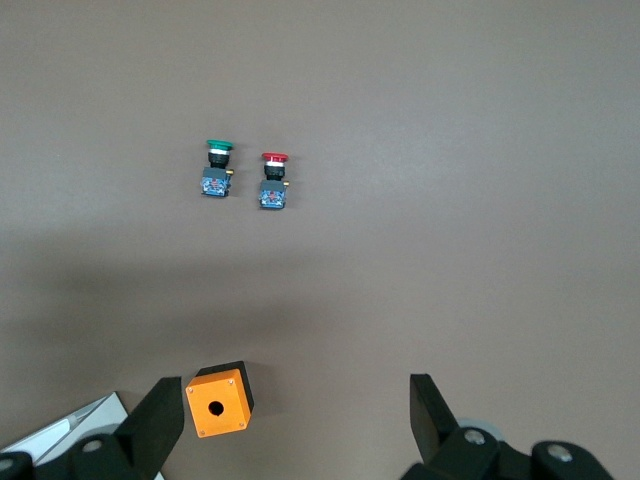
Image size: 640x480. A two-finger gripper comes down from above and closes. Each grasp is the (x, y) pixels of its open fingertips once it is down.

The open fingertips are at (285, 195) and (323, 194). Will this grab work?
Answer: No

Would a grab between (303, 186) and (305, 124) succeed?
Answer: No

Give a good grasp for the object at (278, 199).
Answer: [[257, 179], [295, 183]]

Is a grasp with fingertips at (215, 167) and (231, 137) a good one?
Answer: No

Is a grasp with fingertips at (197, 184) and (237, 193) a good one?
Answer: Yes

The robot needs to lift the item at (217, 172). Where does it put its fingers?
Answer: [[202, 166], [241, 172]]

